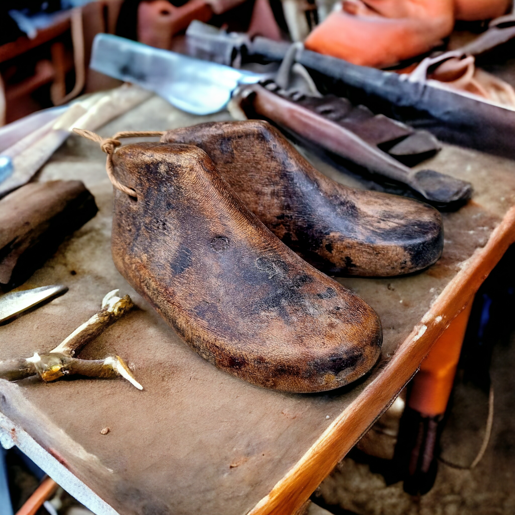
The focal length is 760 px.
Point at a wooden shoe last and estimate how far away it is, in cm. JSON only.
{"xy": [319, 204], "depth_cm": 57.9}
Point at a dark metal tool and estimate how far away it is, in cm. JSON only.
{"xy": [344, 139], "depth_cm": 71.6}
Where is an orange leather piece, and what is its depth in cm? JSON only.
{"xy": [380, 36], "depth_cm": 80.6}
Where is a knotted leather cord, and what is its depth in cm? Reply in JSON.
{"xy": [111, 150], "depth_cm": 55.9}
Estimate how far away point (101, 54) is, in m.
0.859
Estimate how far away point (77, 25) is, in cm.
83.5
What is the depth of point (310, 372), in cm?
49.5
